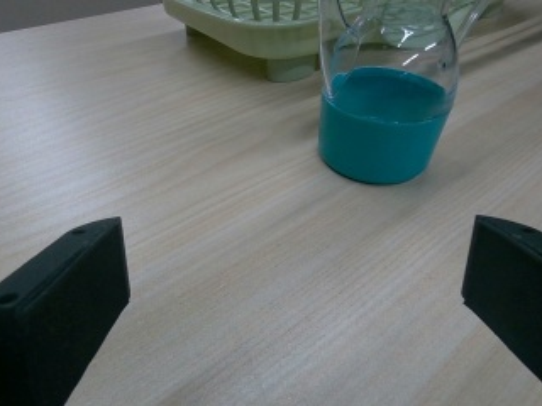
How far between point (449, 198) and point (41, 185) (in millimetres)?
214

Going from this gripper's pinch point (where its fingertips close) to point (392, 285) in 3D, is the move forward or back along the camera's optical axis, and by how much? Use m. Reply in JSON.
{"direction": "forward", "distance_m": 0.036}

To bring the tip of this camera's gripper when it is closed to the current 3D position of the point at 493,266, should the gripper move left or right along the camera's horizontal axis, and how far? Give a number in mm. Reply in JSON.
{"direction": "right", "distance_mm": 40}

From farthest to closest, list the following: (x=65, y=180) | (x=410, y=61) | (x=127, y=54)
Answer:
(x=127, y=54), (x=65, y=180), (x=410, y=61)

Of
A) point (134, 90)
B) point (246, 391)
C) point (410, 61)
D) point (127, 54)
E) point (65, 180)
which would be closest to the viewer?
point (246, 391)

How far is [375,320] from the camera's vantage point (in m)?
0.137

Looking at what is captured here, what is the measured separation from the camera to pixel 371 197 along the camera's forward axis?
0.189 metres

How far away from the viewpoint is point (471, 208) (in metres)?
0.183

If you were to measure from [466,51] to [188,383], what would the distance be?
360 mm

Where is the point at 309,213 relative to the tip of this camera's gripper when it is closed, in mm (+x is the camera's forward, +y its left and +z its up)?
(66, -10, 2)

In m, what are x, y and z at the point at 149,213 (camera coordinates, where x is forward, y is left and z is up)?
(0.178, 0.059, -0.005)

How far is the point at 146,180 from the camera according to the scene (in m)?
0.198

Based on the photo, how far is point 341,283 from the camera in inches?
5.89

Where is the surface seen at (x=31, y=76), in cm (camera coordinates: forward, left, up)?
(29.5, 19.6, 10.3)

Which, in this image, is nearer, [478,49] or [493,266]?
[493,266]

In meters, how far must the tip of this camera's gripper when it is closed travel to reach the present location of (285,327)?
0.044

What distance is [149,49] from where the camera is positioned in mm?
339

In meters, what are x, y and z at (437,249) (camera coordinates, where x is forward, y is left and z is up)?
(0.164, -0.074, -0.021)

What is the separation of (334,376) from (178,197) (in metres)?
0.112

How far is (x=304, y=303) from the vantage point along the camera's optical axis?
5.62 inches

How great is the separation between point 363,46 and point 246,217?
3.73 inches

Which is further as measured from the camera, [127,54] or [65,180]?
[127,54]

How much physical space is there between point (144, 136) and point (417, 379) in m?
0.195

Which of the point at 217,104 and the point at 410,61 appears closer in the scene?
the point at 410,61

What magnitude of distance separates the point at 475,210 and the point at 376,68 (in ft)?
0.280

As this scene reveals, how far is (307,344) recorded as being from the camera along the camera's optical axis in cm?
13.0

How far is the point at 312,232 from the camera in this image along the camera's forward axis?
6.71 inches
